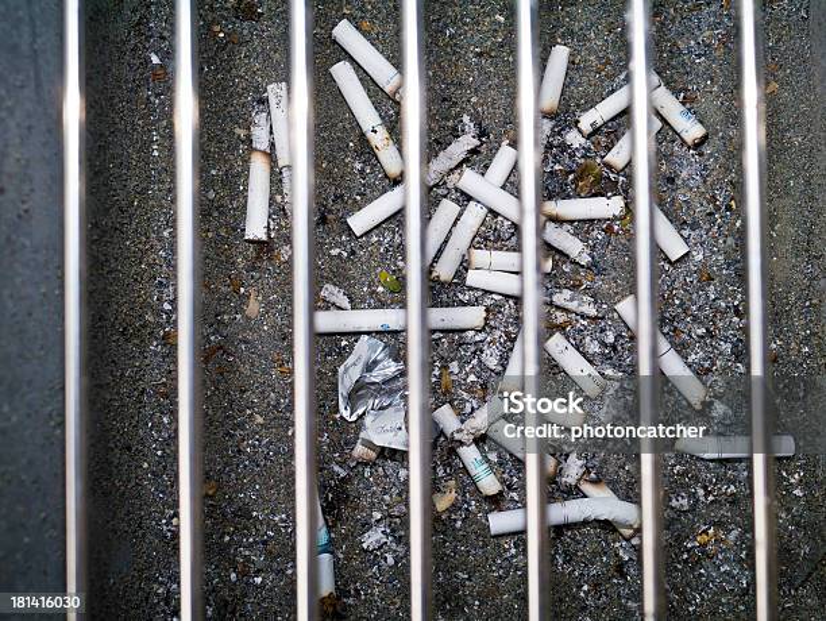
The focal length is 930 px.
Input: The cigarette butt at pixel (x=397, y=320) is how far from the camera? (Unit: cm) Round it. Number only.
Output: 30
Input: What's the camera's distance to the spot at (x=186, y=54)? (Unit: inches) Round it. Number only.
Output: 12
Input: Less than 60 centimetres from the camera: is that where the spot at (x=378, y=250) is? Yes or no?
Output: Yes.
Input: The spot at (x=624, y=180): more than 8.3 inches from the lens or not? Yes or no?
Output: Yes.
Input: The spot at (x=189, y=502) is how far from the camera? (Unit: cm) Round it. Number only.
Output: 29
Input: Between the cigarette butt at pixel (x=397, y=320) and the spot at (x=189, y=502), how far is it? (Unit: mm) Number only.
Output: 87
